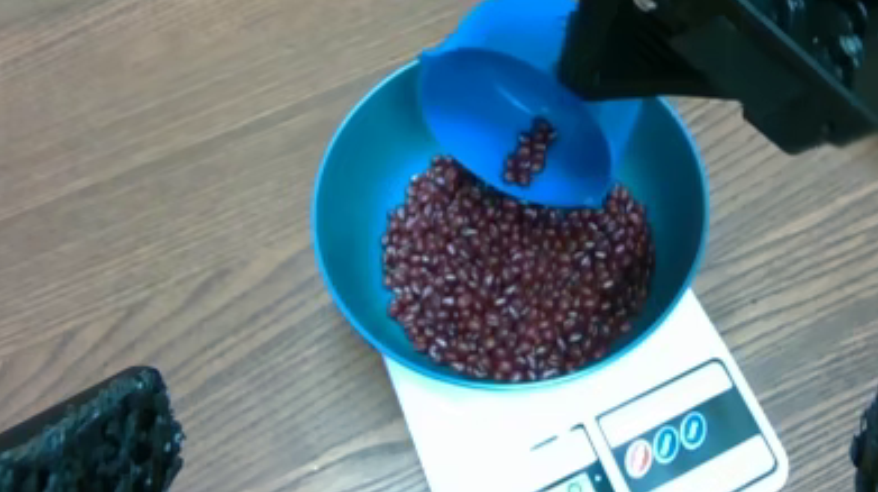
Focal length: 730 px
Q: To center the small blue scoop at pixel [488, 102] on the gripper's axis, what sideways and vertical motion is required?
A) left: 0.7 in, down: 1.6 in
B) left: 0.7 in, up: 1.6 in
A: A) left: 0.7 in, down: 1.6 in
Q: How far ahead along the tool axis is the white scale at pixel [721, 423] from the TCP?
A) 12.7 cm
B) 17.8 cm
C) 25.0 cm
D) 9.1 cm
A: B) 17.8 cm
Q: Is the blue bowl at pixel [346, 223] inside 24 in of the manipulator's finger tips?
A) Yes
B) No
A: A) Yes
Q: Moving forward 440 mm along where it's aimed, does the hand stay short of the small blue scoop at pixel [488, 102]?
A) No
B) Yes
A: A) No
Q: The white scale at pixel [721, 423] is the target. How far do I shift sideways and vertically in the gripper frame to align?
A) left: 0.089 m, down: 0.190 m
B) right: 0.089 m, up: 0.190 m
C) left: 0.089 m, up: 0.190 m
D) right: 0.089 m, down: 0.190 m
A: D) right: 0.089 m, down: 0.190 m
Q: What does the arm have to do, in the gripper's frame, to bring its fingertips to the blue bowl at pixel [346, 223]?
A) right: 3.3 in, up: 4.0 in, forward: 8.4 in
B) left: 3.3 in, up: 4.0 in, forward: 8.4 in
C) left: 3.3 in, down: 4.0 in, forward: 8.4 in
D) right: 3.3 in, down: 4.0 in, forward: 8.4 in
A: C) left: 3.3 in, down: 4.0 in, forward: 8.4 in
